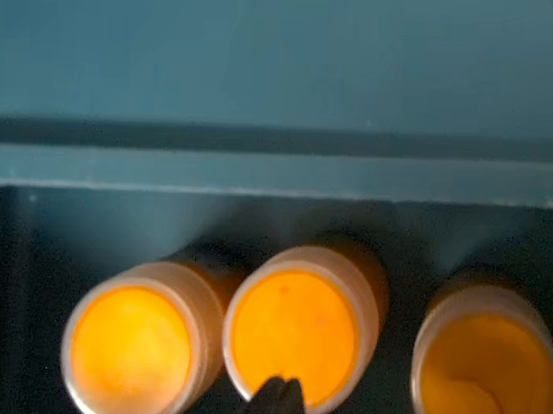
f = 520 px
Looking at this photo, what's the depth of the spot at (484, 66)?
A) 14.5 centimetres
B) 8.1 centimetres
B)
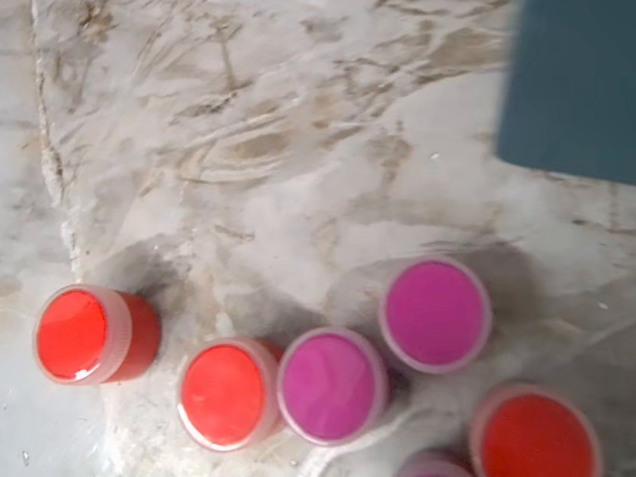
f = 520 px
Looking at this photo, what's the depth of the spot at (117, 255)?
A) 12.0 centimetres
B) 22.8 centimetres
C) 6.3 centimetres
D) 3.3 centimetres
B)
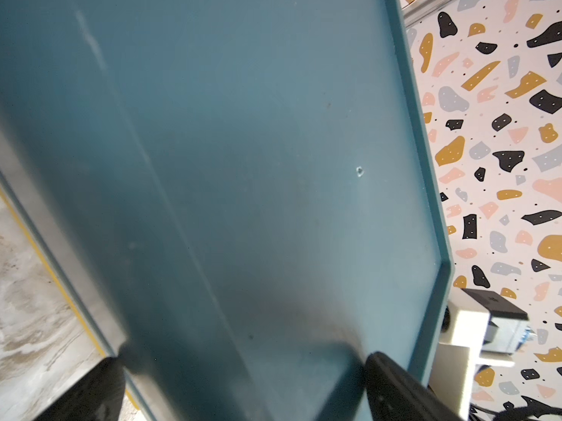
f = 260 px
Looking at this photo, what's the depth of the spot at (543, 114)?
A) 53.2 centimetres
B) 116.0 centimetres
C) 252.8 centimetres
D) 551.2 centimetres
A)
